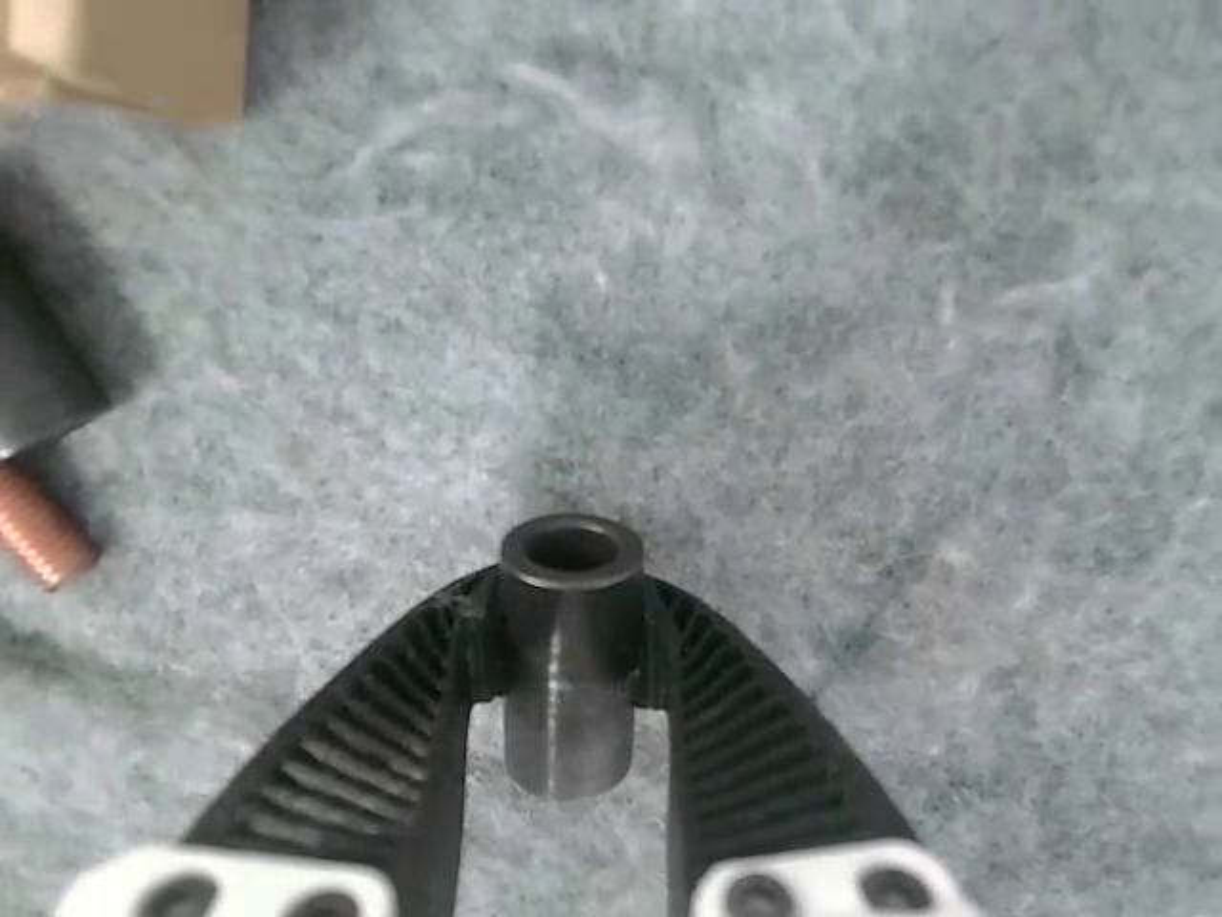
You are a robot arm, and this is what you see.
I'm curious how wide the black sleeve at (566, 698) is. Give it in centimeters.
1.7 centimetres
So how long's the black sleeve at (566, 698)? Give it in centimeters.
3.9 centimetres
